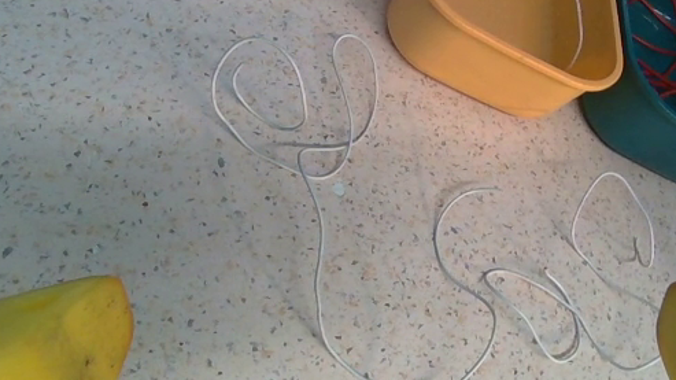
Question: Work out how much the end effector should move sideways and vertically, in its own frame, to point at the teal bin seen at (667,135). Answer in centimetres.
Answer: Right by 18.9 cm; down by 10.8 cm.

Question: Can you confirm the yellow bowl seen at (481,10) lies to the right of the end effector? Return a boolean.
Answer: True

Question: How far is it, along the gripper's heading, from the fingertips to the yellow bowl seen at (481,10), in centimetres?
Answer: 35.2 cm.

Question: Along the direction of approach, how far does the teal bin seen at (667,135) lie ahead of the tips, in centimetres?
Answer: 25.7 cm.

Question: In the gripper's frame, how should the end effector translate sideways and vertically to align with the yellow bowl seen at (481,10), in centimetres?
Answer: Right by 6.9 cm; down by 4.8 cm.

